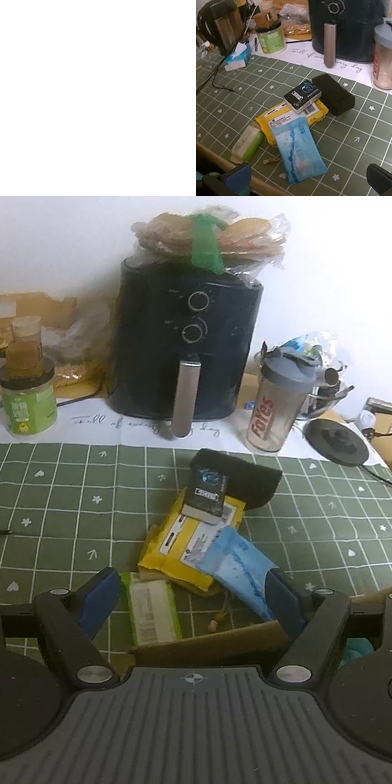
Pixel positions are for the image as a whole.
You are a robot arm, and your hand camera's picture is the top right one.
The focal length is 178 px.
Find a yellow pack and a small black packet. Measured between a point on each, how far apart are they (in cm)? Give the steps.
Yellow pack: pixel (286, 119), depth ~ 39.5 cm
Small black packet: pixel (302, 96), depth ~ 38.6 cm
Difference across the image ~ 6.1 cm
Depth difference = 39.5 - 38.6 = 0.9 cm
Total distance = sqrt(difference across the image**2 + depth difference**2) = sqrt(6.1**2 + 0.9**2) = 6.2 cm
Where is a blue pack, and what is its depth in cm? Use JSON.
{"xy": [299, 149], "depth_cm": 35.4}
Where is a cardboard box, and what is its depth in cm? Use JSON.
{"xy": [199, 147], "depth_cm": 22.9}
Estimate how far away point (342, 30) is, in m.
0.45
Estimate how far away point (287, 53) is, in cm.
61.8
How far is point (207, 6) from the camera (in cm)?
49.4
